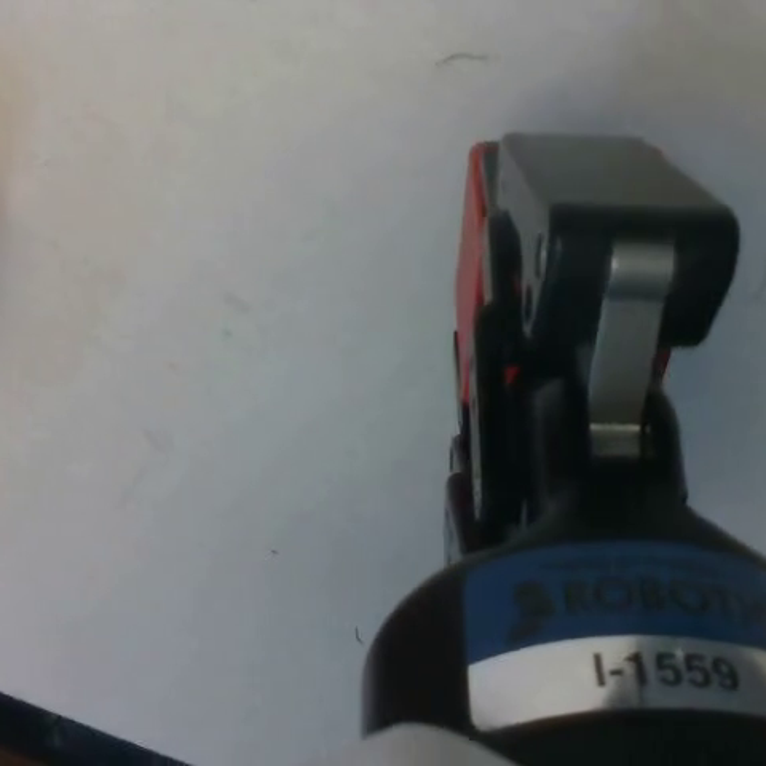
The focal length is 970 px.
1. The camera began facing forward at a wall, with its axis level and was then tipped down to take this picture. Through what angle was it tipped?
45 deg.
